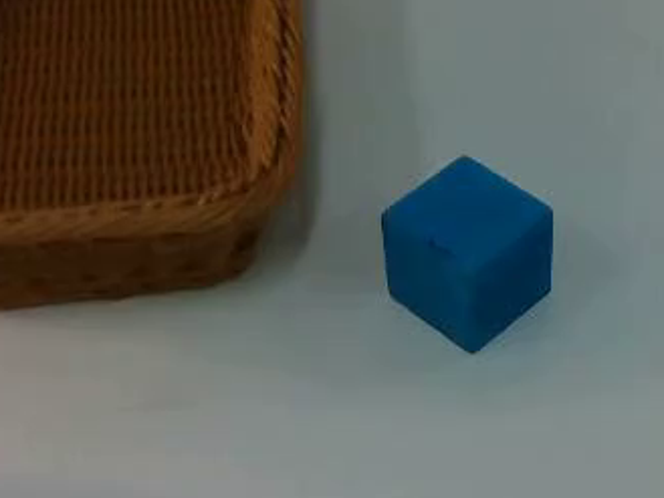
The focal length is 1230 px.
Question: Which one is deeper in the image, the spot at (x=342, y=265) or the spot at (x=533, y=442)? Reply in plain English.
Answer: Looks like the spot at (x=342, y=265).

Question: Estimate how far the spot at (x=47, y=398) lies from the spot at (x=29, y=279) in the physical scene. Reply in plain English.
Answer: It's about 0.050 m.

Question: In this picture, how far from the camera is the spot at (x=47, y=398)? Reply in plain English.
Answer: It's about 0.504 m away.

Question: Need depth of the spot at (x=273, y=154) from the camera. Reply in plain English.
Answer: Looks like 0.494 m.

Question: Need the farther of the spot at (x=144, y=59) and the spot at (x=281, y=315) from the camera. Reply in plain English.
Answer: The spot at (x=144, y=59) is the farther one.

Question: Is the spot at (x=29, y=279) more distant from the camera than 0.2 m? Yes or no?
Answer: yes

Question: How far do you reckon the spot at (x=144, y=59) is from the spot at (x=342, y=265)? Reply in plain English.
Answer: Close to 0.174 m.

